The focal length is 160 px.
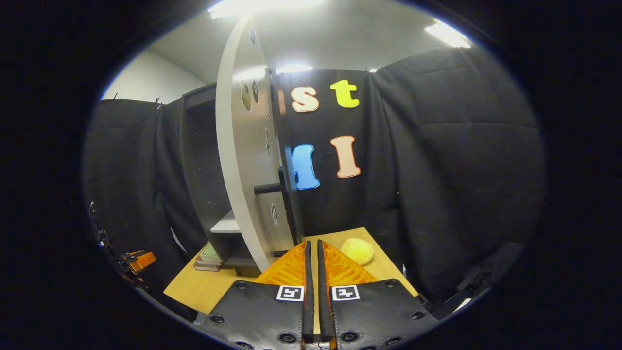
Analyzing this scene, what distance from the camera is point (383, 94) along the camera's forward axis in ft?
2.884

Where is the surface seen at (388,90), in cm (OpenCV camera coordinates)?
(54.4, -71.0, 82.6)

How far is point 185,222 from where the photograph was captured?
72.7cm

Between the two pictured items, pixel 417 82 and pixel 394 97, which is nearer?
pixel 417 82

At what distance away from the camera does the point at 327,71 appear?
3.060 feet

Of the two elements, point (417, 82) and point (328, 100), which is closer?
point (417, 82)

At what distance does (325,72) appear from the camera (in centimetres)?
93.3

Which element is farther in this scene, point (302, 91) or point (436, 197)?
point (302, 91)

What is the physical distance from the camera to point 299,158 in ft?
3.126

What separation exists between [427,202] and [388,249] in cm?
54.9

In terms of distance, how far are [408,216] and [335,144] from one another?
0.715 meters

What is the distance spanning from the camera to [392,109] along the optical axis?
84.4 centimetres

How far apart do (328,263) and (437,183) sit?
2.806 ft

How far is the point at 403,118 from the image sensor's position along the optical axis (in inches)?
30.91

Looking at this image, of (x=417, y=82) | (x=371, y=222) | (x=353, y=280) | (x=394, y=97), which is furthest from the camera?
(x=371, y=222)

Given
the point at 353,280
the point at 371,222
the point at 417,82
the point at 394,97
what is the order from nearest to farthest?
the point at 353,280 < the point at 417,82 < the point at 394,97 < the point at 371,222

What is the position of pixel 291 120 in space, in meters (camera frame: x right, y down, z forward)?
(-0.132, -0.428, 0.940)

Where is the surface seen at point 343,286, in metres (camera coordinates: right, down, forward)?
(0.017, 0.066, 0.063)

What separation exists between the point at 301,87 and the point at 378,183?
3.096 ft

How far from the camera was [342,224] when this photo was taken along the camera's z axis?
41.18 inches

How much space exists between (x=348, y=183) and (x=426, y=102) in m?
0.793

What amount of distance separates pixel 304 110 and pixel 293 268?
1.039 m

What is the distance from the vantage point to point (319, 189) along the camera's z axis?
100.3 cm
